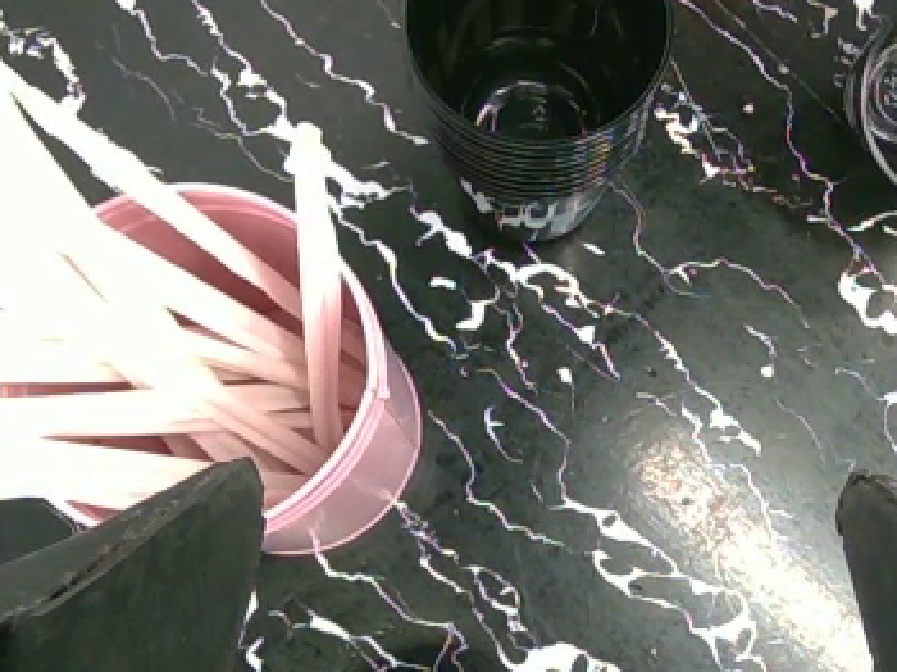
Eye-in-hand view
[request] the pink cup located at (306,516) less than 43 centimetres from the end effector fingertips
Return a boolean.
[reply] true
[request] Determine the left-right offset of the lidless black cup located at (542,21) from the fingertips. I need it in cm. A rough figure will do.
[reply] 1 centimetre left
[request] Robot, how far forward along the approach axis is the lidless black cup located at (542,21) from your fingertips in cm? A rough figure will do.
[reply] 27 centimetres
